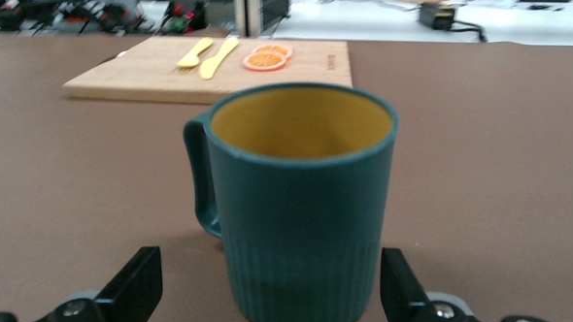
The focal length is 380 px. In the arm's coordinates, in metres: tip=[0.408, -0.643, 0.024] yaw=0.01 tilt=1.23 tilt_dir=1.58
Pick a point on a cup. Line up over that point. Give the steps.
Cup: at (294, 271)
Spot straight below the gripper: (272, 318)
Error right in the image ~ 0.011 m
Error up in the image ~ -0.014 m (measured in the arm's xy plane; from this camera angle, the point appears above the landing spot)
Image right, in the arm's axes = (cos(yaw), sin(yaw)) = (cos(0.01), sin(0.01)) = (1.000, 0.010)
Image up, in the arm's axes = (-sin(yaw), cos(yaw)) = (-0.010, 1.000)
Move = error right * image right + error up * image up = 0.011 * (1.000, 0.010) + (-0.014) * (-0.010, 1.000) = (0.011, -0.014) m
New position = tip + move = (0.408, -0.643) + (0.011, -0.014) = (0.419, -0.657) m
Length of the move = sqrt(0.011**2 + (-0.014)**2) = 0.018 m
Lined up before moving (within 0.02 m)? 0.018 < 0.02, so yes
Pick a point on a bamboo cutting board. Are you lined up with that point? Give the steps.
Bamboo cutting board: at (146, 74)
Spot straight below the gripper: (272, 318)
Error right in the image ~ -0.170 m
Error up in the image ~ 0.322 m
Image right, in the arm's axes = (cos(yaw), sin(yaw)) = (cos(0.01), sin(0.01)) = (1.000, 0.010)
Image up, in the arm's axes = (-sin(yaw), cos(yaw)) = (-0.010, 1.000)
Move = error right * image right + error up * image up = -0.170 * (1.000, 0.010) + 0.322 * (-0.010, 1.000) = (-0.173, 0.320) m
New position = tip + move = (0.408, -0.643) + (-0.173, 0.320) = (0.235, -0.323) m
Length of the move = sqrt((-0.173)**2 + 0.320**2) = 0.364 m
Lined up (within 0.02 m)? 0.364 >= 0.02, so no
